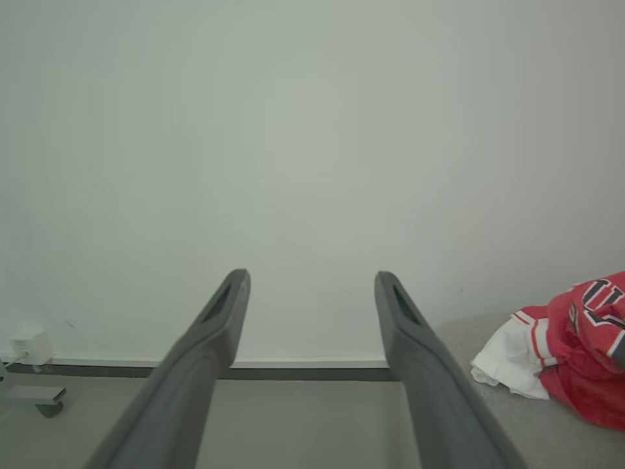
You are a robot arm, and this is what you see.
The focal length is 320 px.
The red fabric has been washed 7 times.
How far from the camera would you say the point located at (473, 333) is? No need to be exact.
15 inches.
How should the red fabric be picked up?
Pinch a loose fold of it between the fingers and lift gently.
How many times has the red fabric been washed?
It has been washed 7 times.
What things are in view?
There is a red and white piece of fabric on a grey surface, a pale wall, a small white box low on the wall, and two gripper fingers.
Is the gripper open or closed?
The gripper is open.
